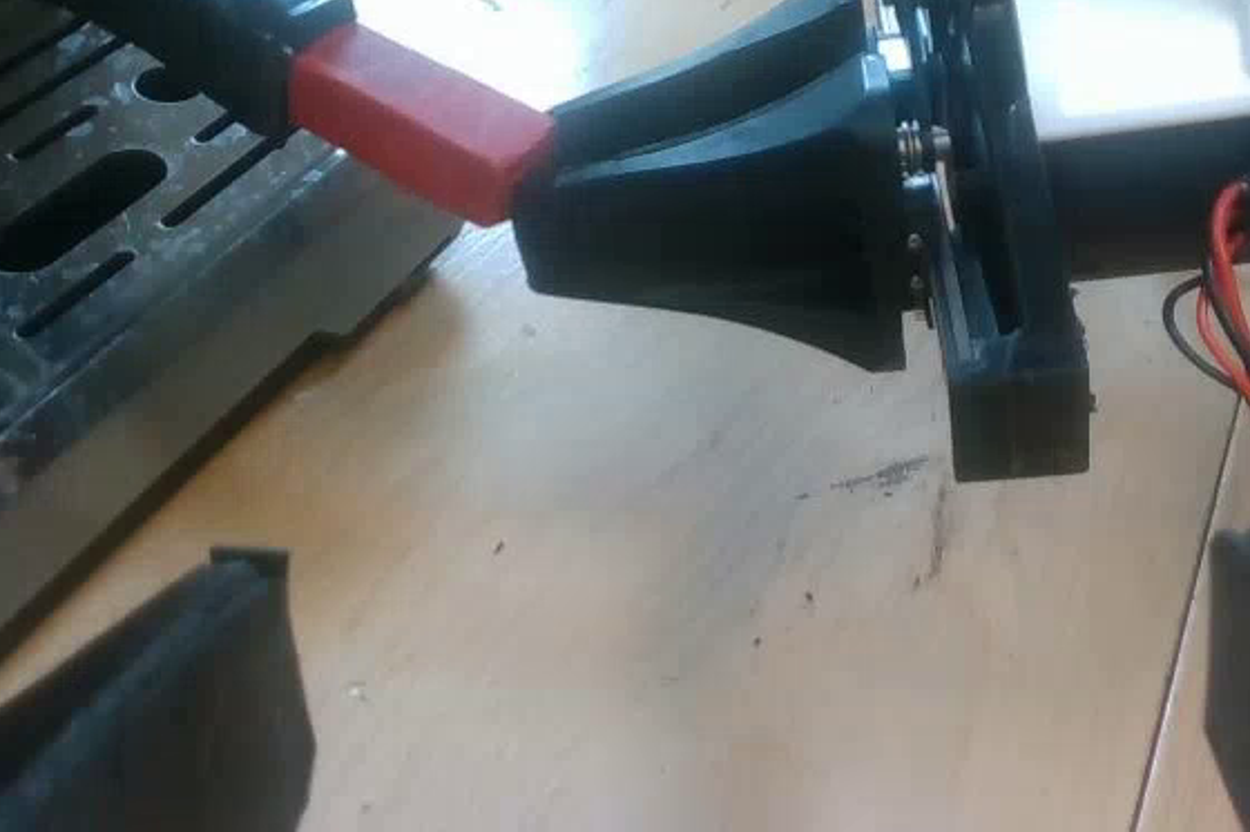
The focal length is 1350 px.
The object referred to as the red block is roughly five centimetres long.
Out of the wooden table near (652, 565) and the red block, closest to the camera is the red block.
